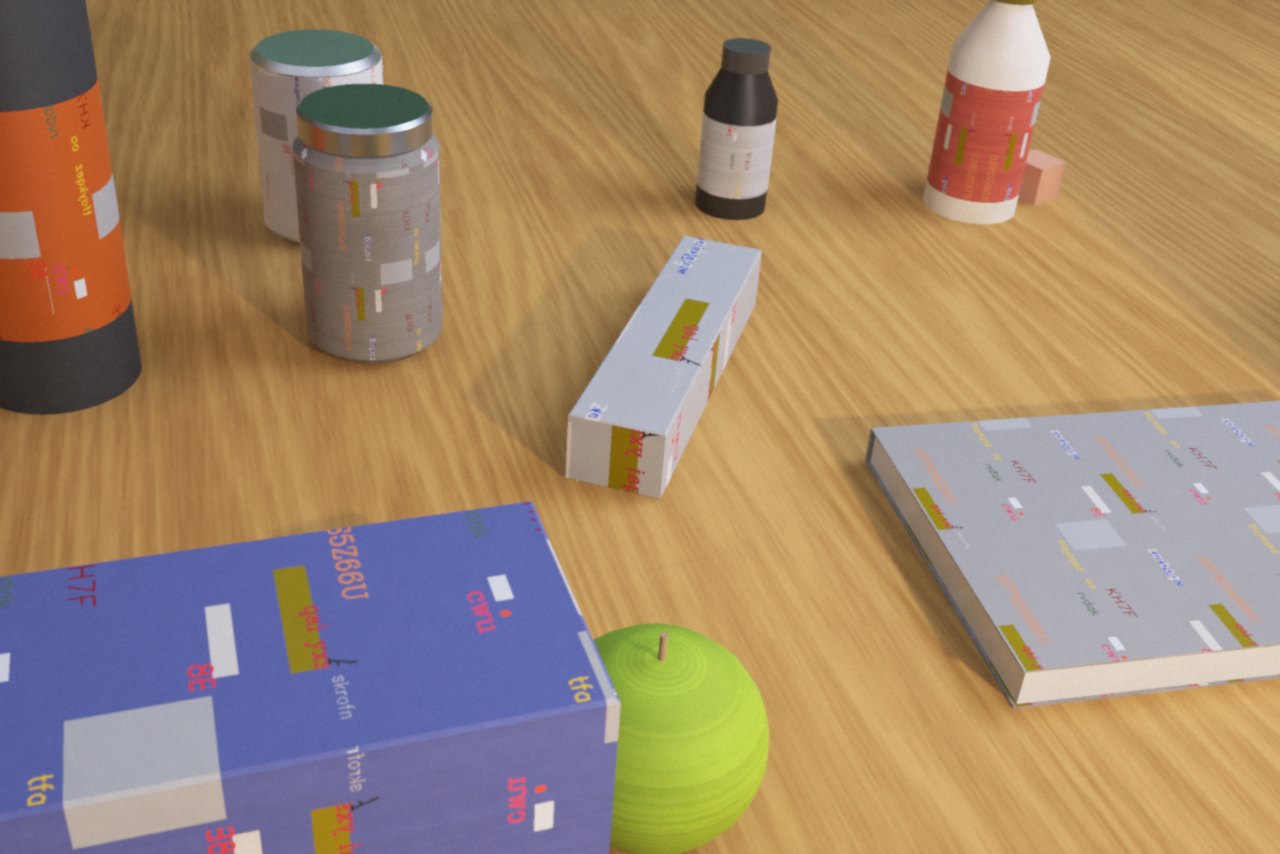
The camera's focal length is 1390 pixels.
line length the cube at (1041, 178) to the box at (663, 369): 0.40 metres
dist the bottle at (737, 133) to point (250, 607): 0.66 metres
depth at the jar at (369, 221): 0.67 metres
